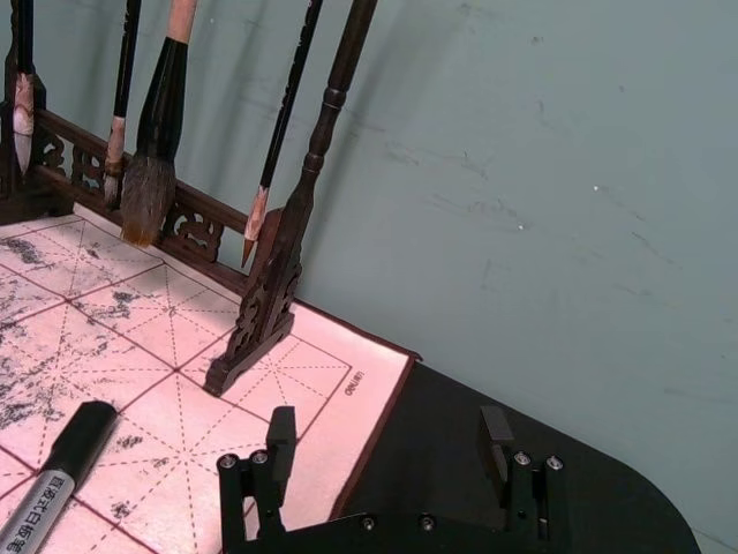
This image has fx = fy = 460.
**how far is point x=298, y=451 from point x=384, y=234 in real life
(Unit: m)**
around 0.199 meters

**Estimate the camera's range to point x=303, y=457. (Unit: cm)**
around 28.4 centimeters

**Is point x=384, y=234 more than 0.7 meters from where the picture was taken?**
no

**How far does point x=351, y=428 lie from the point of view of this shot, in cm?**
around 31.9 centimeters

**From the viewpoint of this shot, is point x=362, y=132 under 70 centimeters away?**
yes

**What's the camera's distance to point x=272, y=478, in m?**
around 0.132 meters

